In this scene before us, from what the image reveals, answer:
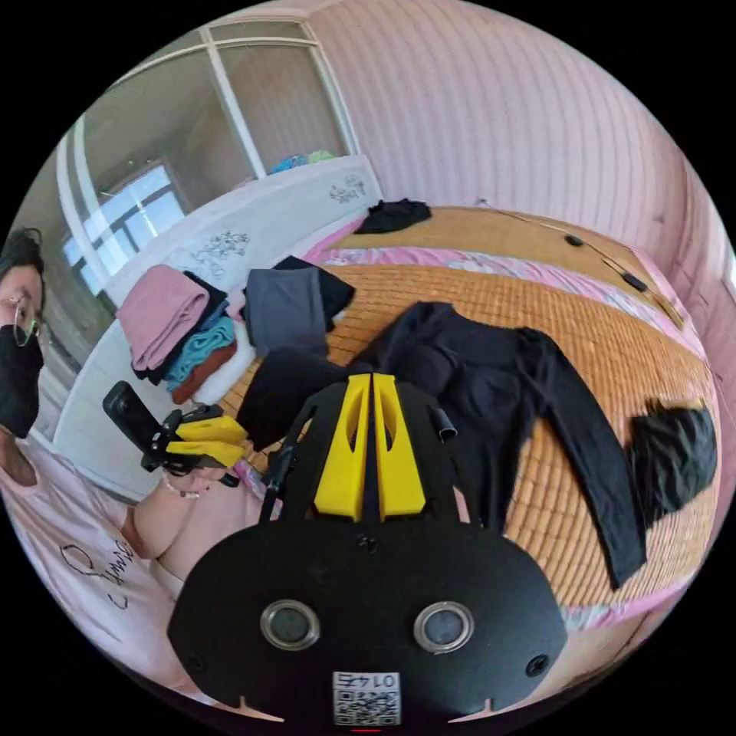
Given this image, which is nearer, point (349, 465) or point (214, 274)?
point (349, 465)

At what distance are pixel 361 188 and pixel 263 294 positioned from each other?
1.180 m

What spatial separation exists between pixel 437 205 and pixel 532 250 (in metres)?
0.850

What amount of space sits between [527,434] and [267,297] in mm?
627

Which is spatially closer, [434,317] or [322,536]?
[322,536]

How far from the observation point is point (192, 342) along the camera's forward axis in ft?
1.349

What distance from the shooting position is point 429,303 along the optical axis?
498mm

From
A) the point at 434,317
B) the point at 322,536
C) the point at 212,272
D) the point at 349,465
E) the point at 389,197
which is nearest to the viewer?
the point at 322,536

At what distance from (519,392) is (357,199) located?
1.416 metres

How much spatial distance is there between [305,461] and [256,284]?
565mm

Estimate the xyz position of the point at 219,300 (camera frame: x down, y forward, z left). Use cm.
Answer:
(-18.3, 44.1, 36.9)

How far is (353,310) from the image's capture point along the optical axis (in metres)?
0.595

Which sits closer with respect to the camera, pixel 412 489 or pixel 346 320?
pixel 412 489

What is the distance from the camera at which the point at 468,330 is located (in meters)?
0.441

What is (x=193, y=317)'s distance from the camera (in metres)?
0.380

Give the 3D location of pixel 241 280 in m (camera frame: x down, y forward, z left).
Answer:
(-0.414, 0.801, 0.558)

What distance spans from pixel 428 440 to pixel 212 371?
0.595 m

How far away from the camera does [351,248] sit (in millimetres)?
934

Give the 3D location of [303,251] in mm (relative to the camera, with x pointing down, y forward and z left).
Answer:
(-645, 986, 335)

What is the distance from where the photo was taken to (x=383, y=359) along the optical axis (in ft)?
1.364

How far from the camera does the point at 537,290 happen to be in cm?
46.5

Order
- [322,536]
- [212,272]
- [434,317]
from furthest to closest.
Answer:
[212,272] → [434,317] → [322,536]

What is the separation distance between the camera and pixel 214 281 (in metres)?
0.708
